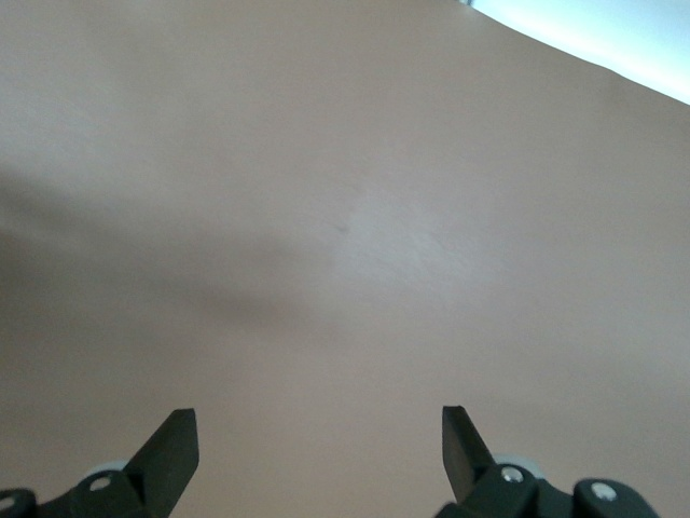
<question>Okay, pixel [450, 262] versus pixel [183, 461]: which one's closer to the camera?</question>
<answer>pixel [183, 461]</answer>
<question>What's the as-the-crow-flies distance from pixel [392, 45] to pixel [397, 459] in cm? No need to be exact. Number only.</question>
<answer>47</answer>
<question>Tell me how far it is between pixel [183, 461] and pixel [450, 262]. Measure in cm. No need to be exact. Number only.</question>
<answer>39</answer>
<question>Camera distance of pixel [482, 377] in cm? No need to be exact. Number only.</question>
<answer>49</answer>
<question>Taking depth into account, what's the distance between pixel [443, 198] and pixel [538, 206] in cm? No need to be exact. Number only.</question>
<answer>11</answer>
<question>Camera-to-pixel [397, 459] range in cm? No need to be exact. Number only.</question>
<answer>49</answer>
